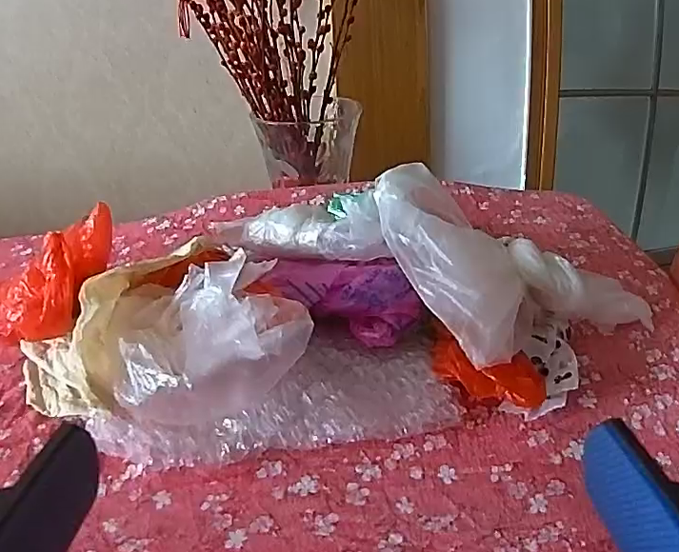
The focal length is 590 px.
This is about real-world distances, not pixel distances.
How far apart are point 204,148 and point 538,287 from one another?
79.6 cm

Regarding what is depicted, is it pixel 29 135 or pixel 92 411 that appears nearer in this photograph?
pixel 92 411

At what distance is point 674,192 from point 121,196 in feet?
4.93

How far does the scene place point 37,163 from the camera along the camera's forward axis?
3.104 ft

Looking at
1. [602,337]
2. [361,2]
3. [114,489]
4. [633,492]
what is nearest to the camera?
[633,492]

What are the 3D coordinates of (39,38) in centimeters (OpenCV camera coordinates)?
(-50.8, -40.0, 83.9)

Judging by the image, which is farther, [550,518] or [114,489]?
[114,489]

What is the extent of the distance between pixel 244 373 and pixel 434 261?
10.6 cm

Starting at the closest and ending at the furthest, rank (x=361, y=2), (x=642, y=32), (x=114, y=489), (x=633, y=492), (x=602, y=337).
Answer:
(x=633, y=492)
(x=114, y=489)
(x=602, y=337)
(x=361, y=2)
(x=642, y=32)

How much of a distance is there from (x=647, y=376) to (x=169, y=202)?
0.89 metres

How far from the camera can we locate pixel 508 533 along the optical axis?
0.23 metres

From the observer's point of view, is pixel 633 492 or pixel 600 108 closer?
pixel 633 492

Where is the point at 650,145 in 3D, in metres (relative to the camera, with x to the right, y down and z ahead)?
(0.874, -0.366, 1.450)

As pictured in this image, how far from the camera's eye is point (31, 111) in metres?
0.90

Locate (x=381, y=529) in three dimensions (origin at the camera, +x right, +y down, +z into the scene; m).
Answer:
(0.018, 0.109, 0.234)

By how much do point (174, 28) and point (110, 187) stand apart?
1.011ft

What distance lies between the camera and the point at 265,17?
0.61 meters

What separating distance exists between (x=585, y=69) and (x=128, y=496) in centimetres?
143.2

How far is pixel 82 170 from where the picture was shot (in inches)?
38.15

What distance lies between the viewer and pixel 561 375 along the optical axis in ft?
0.91

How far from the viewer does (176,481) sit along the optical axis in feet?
0.85

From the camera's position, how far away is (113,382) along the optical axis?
235mm

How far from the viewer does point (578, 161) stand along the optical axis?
1.45m
